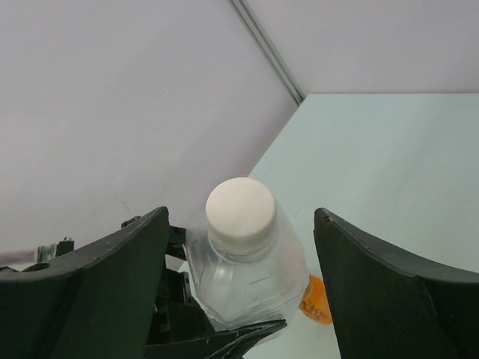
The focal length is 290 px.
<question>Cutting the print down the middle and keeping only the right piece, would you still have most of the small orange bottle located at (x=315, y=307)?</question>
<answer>yes</answer>
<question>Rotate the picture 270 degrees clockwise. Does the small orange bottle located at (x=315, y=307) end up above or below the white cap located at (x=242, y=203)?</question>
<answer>above</answer>
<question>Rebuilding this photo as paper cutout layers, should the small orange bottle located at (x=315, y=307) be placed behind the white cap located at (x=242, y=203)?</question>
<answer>yes</answer>
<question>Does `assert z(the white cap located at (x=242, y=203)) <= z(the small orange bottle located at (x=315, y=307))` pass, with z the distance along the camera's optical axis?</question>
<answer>yes</answer>
